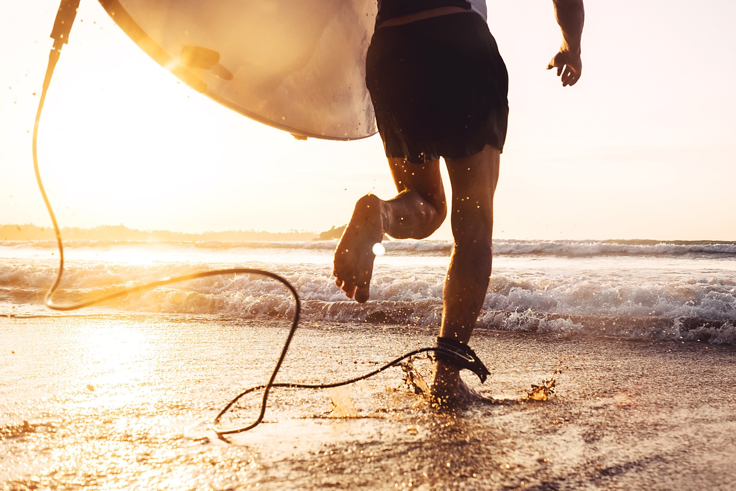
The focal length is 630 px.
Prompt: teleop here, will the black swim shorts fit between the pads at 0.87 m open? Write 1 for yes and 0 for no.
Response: 1

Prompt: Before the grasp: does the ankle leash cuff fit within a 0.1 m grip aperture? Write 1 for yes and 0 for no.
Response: 1

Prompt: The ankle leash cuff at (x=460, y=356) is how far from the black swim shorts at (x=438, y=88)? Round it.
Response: ~0.7 m

